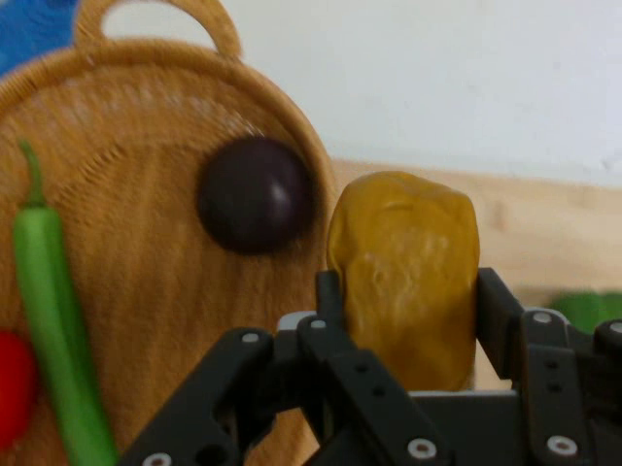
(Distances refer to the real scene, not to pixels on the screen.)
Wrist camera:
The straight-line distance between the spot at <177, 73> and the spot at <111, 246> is 13.3 centimeters.
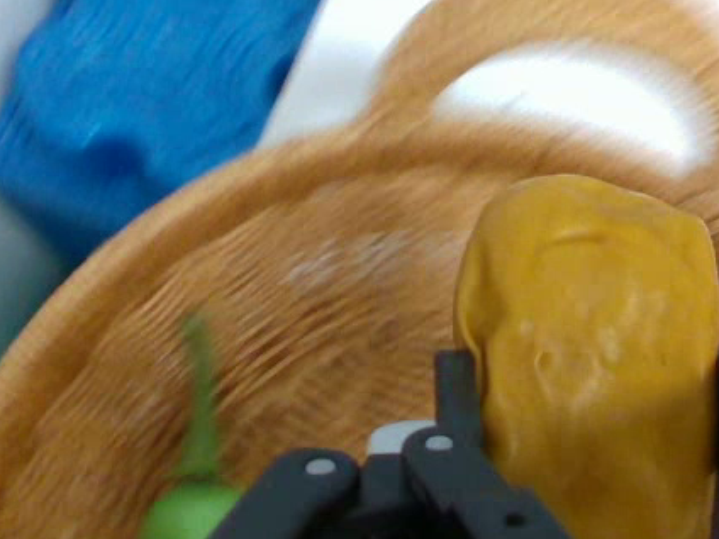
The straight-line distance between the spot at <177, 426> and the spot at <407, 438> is 19.0 centimeters.
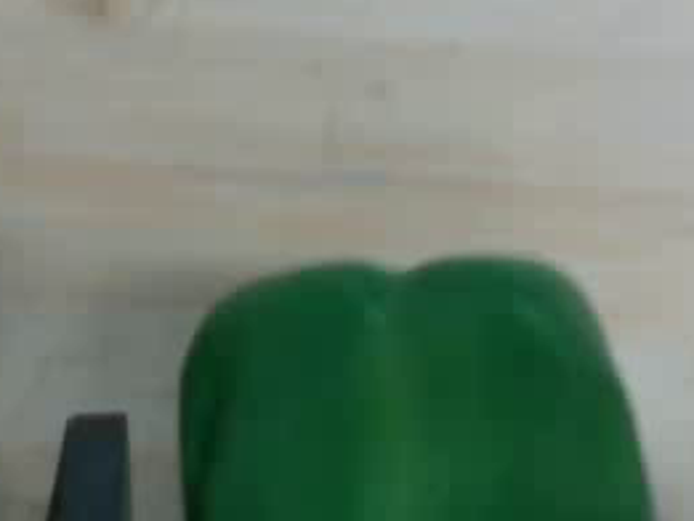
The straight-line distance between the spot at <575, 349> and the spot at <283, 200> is 6.9 centimeters.
